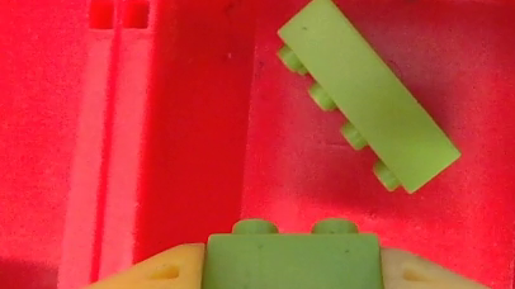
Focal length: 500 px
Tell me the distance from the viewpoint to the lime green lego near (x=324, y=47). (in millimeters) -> 151 millimeters.
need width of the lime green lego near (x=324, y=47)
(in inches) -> 0.7 inches.
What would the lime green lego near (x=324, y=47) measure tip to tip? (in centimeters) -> 6.3 centimeters.
